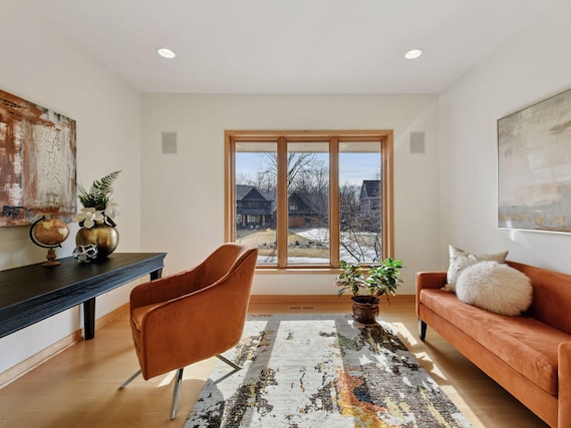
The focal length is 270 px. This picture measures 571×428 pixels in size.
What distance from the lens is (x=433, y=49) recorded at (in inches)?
95.9

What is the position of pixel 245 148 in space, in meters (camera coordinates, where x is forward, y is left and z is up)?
(3.52, 0.52, 0.86)

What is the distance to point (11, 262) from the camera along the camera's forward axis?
1.82 m

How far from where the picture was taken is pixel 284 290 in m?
3.34

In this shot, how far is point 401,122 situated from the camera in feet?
10.9

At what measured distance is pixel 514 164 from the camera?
2.21 m

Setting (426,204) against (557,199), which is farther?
(426,204)

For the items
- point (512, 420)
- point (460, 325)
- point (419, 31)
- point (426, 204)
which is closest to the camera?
point (512, 420)

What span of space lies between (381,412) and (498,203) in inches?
80.8

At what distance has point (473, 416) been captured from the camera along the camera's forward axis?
1.48 m

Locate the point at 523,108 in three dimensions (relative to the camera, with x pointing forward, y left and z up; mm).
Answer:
(2130, -1915, 849)

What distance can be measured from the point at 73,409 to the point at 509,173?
140 inches

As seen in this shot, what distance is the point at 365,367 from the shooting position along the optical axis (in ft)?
6.33

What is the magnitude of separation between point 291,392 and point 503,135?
2.68m

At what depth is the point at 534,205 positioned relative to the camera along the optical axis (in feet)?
6.67

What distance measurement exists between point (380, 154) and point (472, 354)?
247 centimetres

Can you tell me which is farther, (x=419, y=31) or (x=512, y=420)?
(x=419, y=31)

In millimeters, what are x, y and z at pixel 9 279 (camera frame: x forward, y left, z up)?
(1532, 1553, -367)

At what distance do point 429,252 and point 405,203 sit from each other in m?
0.67

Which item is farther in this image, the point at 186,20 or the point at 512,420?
the point at 186,20

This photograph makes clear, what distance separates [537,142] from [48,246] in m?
3.60

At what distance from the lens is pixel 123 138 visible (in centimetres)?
305

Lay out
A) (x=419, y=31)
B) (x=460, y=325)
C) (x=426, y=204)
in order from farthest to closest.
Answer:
(x=426, y=204)
(x=419, y=31)
(x=460, y=325)
